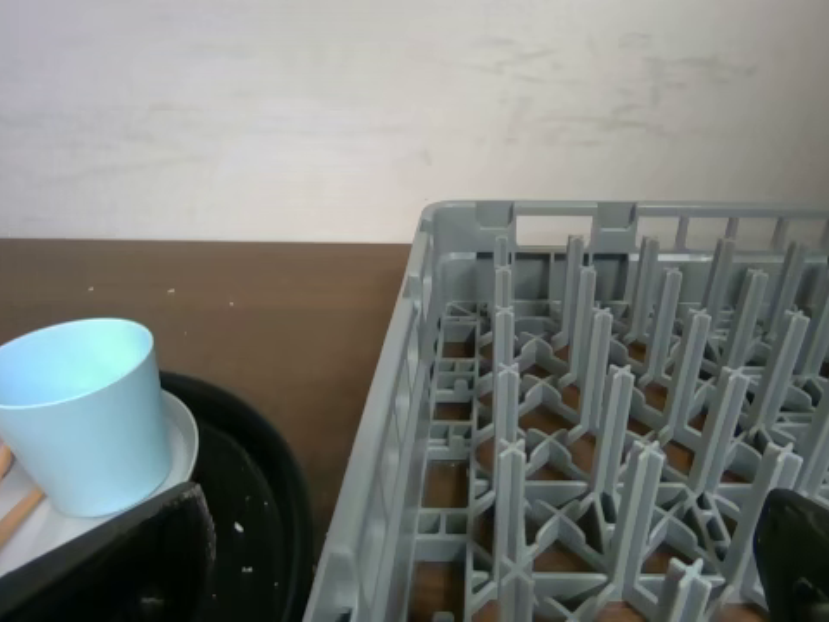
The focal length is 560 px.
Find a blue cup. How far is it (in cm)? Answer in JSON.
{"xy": [56, 377], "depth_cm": 29.5}
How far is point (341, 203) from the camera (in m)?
0.615
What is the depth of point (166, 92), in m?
0.563
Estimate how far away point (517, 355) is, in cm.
41.9
